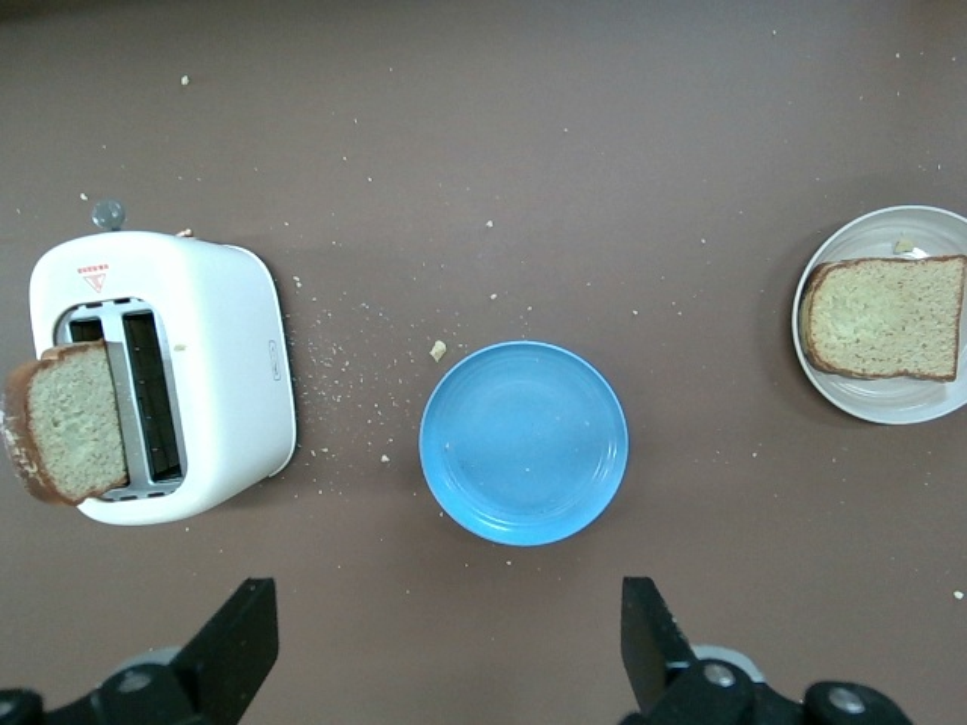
fingertips to the bread near 58,423: 0.350 metres
EE-frame vertical error the toaster near 183,308: 0.083 metres up
the blue plate near 525,429 distance to camera: 0.572 metres
lateral correction for the toaster near 183,308: Left
the blue plate near 525,429 left-right offset: 0.045 metres right
